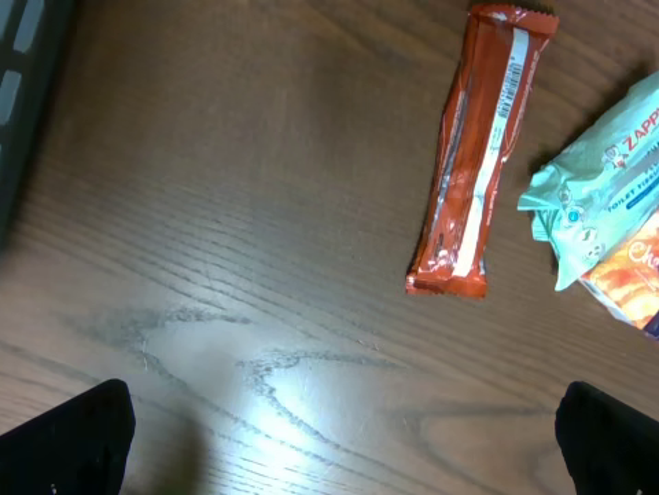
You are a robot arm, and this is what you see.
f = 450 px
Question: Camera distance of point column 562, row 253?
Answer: 267 mm.

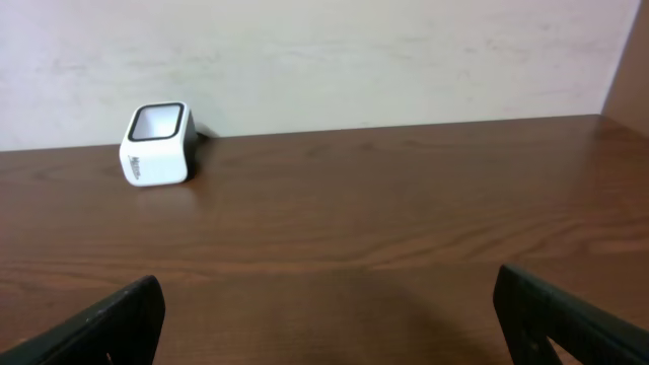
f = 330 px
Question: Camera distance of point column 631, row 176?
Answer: 442 mm.

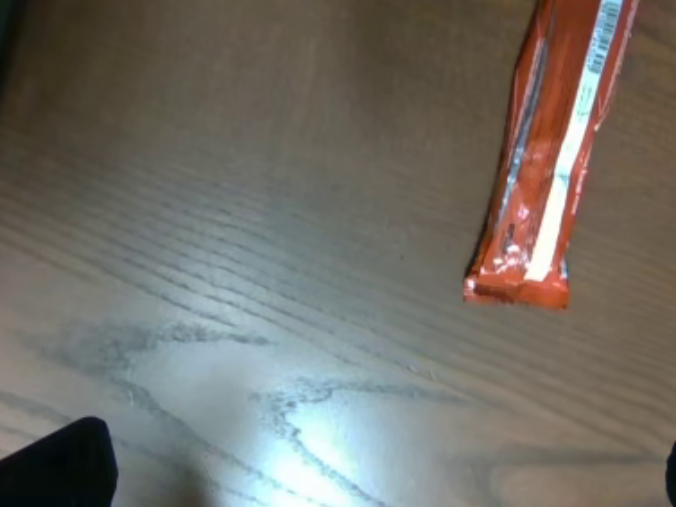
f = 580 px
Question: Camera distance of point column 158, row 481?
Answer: 314 mm.

